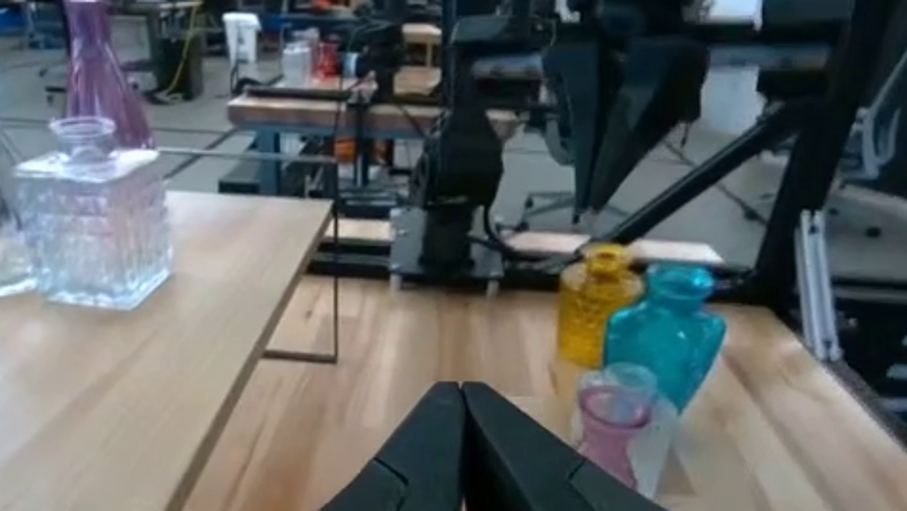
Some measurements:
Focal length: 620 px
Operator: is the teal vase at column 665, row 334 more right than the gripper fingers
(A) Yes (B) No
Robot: (A)
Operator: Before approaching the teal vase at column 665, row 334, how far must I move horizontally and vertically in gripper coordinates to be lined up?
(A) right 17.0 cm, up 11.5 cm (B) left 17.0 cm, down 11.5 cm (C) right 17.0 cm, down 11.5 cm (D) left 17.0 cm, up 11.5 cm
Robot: (C)
